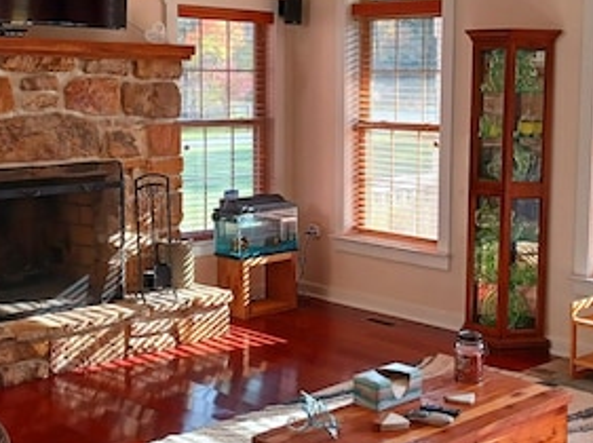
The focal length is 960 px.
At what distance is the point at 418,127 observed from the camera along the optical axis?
5.71 m

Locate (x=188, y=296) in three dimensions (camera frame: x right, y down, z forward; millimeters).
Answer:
(-586, 406, 5295)

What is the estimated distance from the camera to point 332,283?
6290 mm

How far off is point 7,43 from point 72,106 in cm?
52

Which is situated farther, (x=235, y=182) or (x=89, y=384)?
(x=235, y=182)

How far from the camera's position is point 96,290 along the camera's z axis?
5.25m

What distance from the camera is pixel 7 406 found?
4332mm

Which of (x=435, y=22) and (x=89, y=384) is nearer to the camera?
(x=89, y=384)

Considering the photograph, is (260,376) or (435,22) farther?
(435,22)

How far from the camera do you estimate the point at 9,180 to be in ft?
15.6

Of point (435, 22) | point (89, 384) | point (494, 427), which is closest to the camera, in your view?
point (494, 427)

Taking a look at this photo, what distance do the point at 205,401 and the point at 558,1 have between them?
269cm

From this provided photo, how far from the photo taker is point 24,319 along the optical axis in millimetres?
4735

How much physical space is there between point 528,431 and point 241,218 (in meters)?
3.04

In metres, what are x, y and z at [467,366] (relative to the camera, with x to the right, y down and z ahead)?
(0.57, 0.48, 3.21)

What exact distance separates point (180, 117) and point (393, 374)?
2932mm

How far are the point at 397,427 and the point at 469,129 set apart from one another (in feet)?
9.34

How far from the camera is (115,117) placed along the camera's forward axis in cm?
519

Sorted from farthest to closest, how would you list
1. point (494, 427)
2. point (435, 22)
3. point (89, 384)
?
point (435, 22), point (89, 384), point (494, 427)

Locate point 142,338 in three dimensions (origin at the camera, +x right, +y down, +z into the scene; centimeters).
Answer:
(-80, 61, 509)

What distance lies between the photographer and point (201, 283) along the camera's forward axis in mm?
5939

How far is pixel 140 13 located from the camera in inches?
215

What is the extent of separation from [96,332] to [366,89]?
2290 mm
